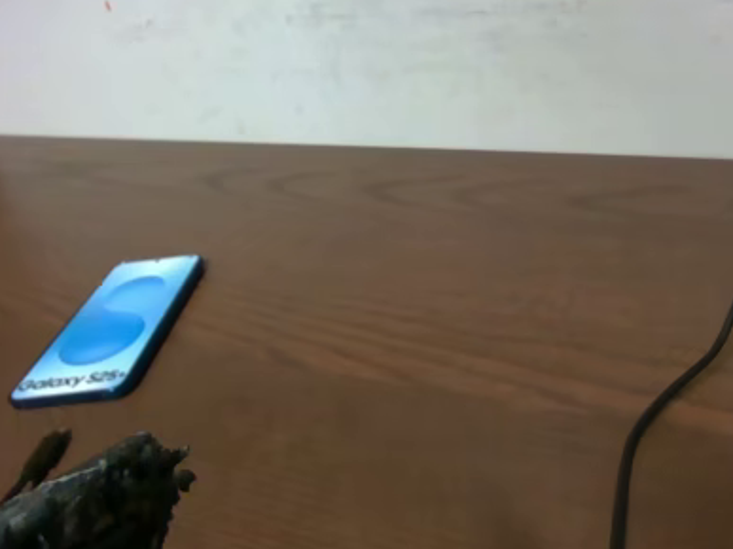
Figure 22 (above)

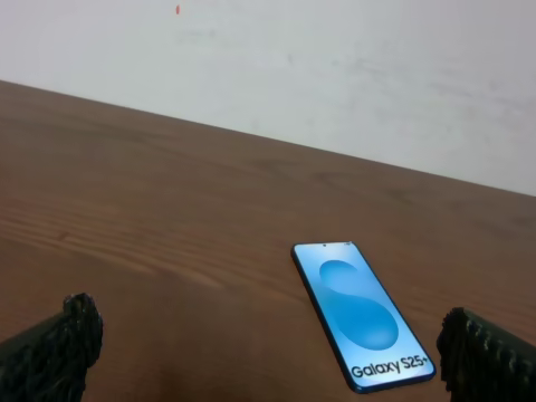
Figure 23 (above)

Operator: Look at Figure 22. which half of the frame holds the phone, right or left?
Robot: left
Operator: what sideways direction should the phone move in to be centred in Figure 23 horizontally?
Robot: left
